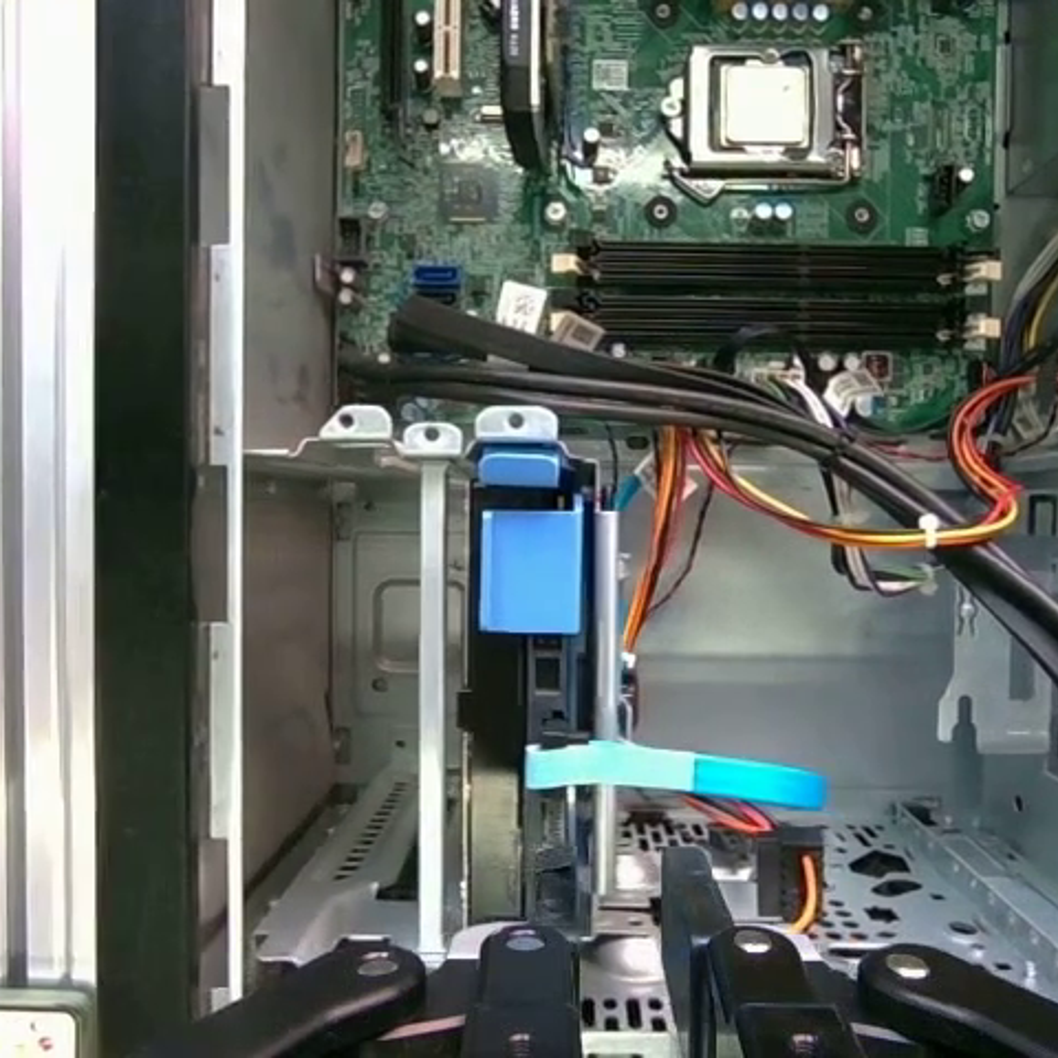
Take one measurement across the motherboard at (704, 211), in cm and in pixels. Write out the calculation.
True span ≈ 24.4 cm
Edges: (339, 206), (993, 215)
Apparent span = sqrt((993 - 339)^2 + (215 - 206)^2) = 654 px
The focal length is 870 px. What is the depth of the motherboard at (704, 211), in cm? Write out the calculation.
Depth = focal length * true span / apparent span = 870 * 24.4 / 654 = 32.5 cm
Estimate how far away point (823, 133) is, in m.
0.319
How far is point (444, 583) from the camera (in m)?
0.191
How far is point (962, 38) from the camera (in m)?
0.323
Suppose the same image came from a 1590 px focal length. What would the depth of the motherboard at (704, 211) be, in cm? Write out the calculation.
Depth = focal length * true span / apparent span = 1590 * 24.4 / 654 = 59.3 cm
